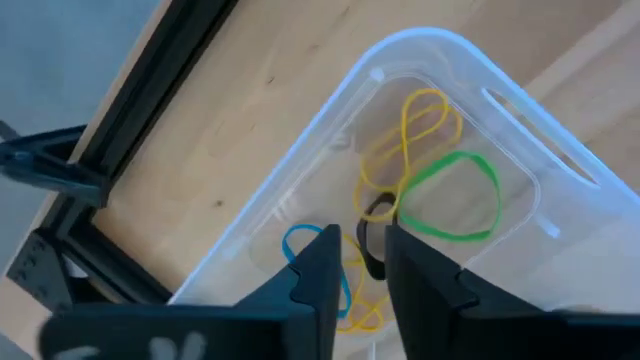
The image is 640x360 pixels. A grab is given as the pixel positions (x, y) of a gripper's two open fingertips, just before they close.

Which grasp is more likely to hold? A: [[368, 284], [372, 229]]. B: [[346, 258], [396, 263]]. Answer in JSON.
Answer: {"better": "B", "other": "slips"}

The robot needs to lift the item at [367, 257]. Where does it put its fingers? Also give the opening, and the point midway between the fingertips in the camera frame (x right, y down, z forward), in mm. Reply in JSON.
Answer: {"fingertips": [[339, 252], [402, 264]], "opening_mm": 42, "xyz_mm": [32, 50, 216]}

